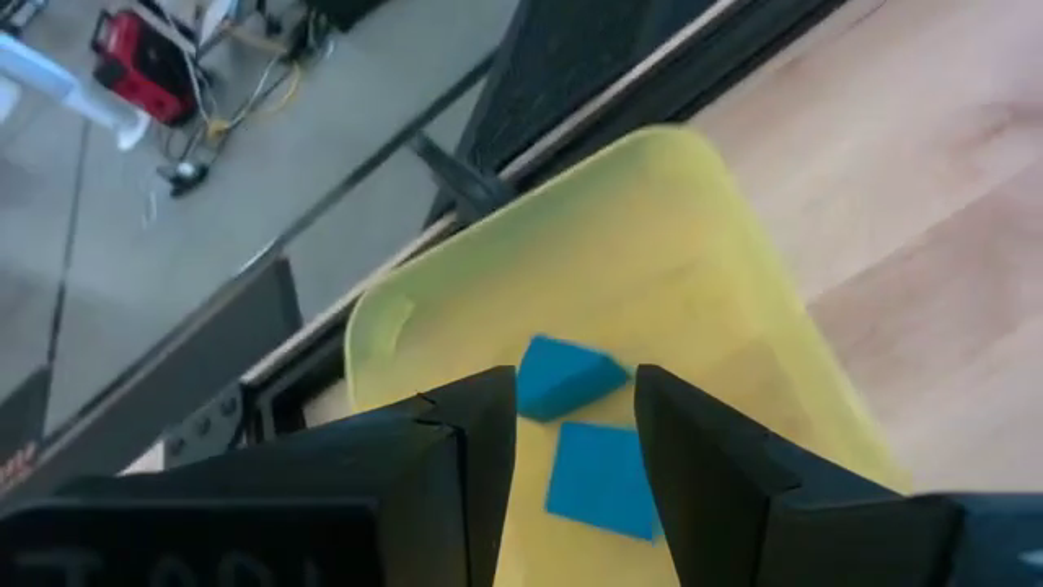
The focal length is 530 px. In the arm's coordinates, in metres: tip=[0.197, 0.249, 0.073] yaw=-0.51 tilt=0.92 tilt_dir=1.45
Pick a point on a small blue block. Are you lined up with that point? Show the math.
Small blue block: pixel (598, 494)
Going straight down, the gripper lands at: (672, 460)
Error right in the picture ~ -0.020 m
Error up in the picture ~ -0.012 m
Picture right, in the arm's axes = (cos(yaw), sin(yaw)) = (cos(-0.51), sin(-0.51)) = (0.873, -0.488)
Picture up, in the arm's axes = (-sin(yaw), cos(yaw)) = (0.488, 0.873)
Move = error right * picture right + error up * picture up = -0.020 * (0.873, -0.488) + (-0.012) * (0.488, 0.873) = (-0.023, -0.001) m
Goal = tip + move = (0.197, 0.249) + (-0.023, -0.001) = (0.174, 0.248) m
Length of the move = sqrt((-0.023)**2 + (-0.001)**2) = 0.023 m
Lined up (within 0.02 m)? 0.023 >= 0.02, so no
